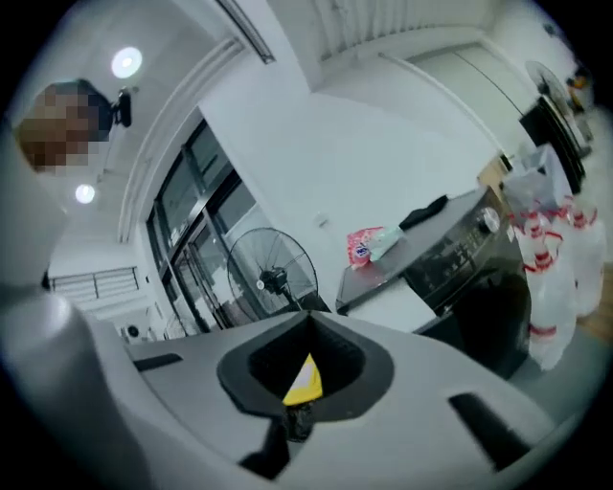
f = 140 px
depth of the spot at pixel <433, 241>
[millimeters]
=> 298 millimeters.
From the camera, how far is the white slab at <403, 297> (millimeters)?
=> 281 millimeters.
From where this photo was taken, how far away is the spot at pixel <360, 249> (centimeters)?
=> 60.9 centimeters.
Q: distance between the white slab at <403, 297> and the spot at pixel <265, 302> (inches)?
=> 68.6 inches.
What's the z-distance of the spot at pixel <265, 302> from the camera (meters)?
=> 1.712 meters.
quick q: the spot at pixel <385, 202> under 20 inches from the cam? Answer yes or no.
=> No.
